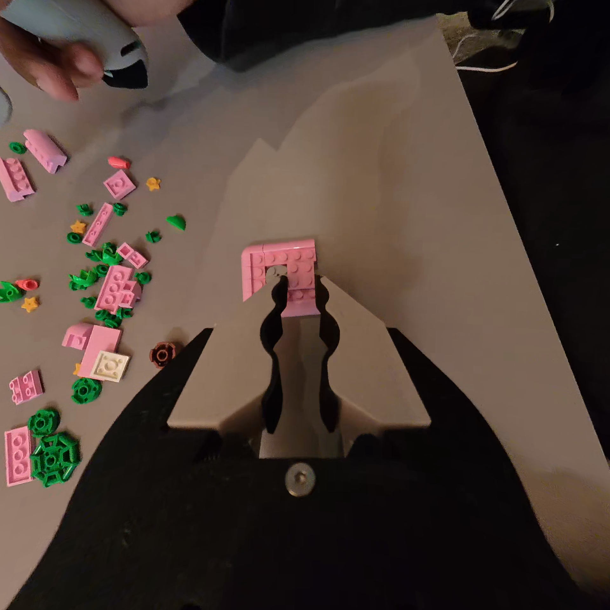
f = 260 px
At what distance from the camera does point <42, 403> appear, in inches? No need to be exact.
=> 6 inches, roughly.
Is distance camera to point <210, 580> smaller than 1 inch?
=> no
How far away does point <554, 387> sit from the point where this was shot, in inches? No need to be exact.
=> The camera is 6 inches from point <554, 387>.
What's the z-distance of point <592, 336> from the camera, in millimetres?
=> Around 142 millimetres.
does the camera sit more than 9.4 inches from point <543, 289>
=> no
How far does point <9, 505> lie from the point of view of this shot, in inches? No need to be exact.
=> The depth is 6 inches.
